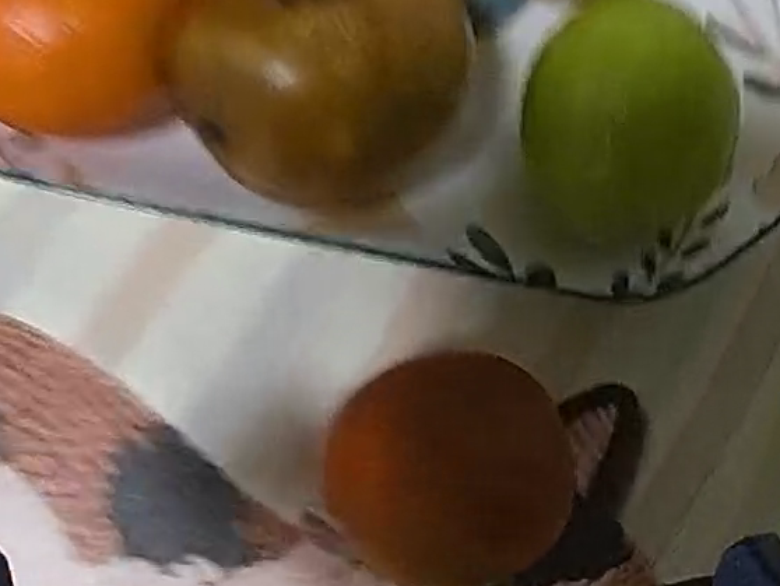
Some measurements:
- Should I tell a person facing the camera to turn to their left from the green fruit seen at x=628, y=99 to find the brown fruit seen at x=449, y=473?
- No.
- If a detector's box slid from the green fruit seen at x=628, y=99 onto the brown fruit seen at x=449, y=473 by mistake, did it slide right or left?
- Left.
